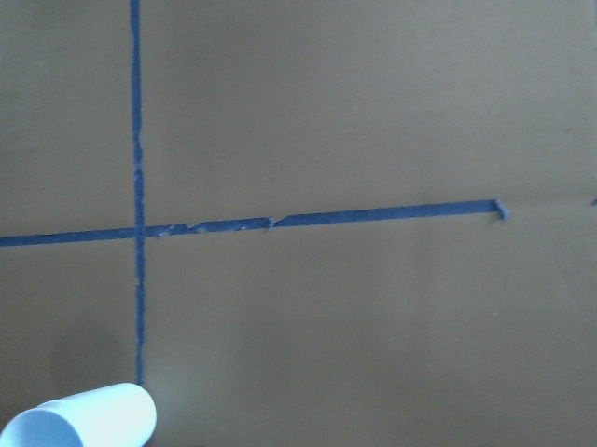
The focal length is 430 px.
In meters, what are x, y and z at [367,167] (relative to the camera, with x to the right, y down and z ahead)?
(0.056, -0.046, 0.359)

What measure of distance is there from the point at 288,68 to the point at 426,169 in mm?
148

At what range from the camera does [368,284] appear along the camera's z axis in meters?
0.352

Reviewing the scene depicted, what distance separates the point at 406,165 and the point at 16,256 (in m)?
0.380

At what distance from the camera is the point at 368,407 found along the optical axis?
0.346 metres

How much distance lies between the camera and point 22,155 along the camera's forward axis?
1.404 feet

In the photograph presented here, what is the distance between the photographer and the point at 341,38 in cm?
37.1

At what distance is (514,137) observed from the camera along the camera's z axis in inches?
13.31

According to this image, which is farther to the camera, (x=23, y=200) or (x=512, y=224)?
(x=23, y=200)

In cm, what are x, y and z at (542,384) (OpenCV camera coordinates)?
(18.2, 12.2, 32.2)

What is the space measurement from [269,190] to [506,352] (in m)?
0.228

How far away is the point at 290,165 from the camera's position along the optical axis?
372mm

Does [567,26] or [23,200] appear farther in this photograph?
[23,200]

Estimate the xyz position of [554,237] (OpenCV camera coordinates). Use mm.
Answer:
(194, 11, 328)

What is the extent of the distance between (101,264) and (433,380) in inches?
12.14

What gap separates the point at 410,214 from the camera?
0.350 m

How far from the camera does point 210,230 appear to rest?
0.383m

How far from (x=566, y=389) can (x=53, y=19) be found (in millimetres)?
566

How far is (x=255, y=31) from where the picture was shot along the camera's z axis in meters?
0.387

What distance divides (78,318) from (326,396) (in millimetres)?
239

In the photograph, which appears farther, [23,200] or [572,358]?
[23,200]
